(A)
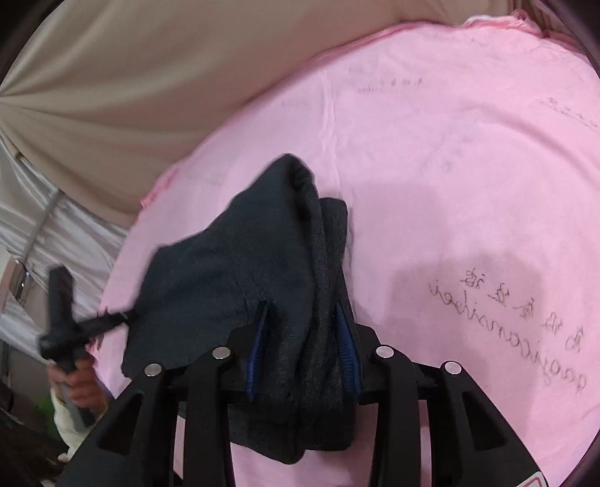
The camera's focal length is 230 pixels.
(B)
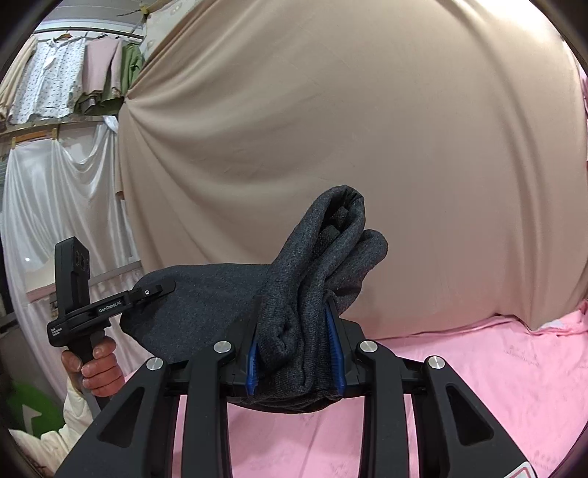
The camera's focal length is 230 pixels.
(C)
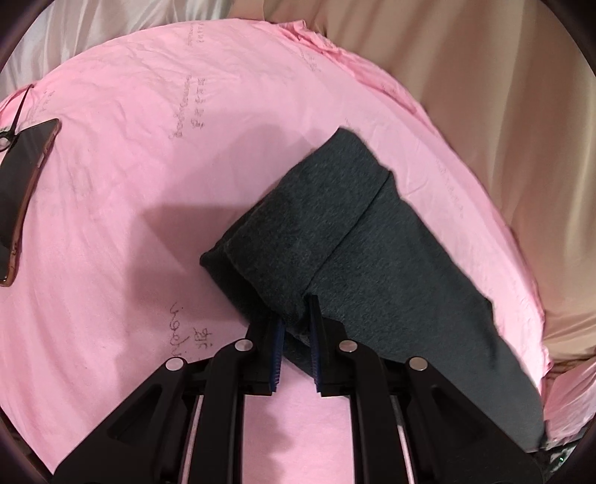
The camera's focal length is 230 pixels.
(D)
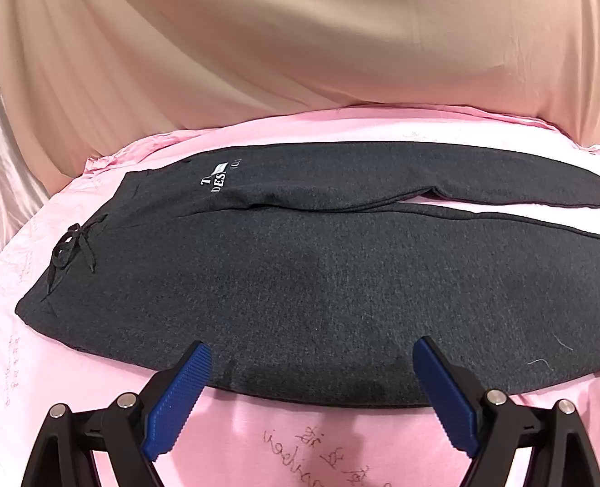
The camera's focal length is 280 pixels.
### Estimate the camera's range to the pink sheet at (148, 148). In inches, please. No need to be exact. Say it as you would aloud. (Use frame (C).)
five inches

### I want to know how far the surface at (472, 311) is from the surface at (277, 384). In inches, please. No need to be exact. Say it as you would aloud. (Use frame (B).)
twenty inches

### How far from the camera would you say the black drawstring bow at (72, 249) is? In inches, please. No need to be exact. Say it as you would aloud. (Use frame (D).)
eleven inches

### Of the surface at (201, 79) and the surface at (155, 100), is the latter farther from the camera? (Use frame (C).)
no

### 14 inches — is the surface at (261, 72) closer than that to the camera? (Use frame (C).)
yes

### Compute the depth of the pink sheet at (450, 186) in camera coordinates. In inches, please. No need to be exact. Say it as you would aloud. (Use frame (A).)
five inches

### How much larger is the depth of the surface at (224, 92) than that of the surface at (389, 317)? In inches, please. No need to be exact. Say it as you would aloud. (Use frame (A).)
twelve inches

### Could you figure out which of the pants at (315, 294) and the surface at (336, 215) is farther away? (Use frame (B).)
the surface at (336, 215)

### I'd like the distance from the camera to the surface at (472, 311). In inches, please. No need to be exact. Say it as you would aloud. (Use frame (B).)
fifteen inches

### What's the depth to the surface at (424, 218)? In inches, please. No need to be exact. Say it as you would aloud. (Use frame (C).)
ten inches

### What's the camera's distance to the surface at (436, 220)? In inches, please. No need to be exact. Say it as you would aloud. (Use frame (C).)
ten inches

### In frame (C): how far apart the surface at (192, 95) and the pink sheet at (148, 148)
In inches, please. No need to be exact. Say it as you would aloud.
three inches

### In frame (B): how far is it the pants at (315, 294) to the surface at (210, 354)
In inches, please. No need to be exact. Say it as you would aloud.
two inches

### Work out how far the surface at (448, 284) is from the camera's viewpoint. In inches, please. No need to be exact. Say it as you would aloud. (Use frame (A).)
four inches

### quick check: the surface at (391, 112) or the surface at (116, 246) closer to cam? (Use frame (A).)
the surface at (391, 112)

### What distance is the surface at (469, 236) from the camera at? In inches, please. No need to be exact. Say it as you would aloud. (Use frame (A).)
four inches

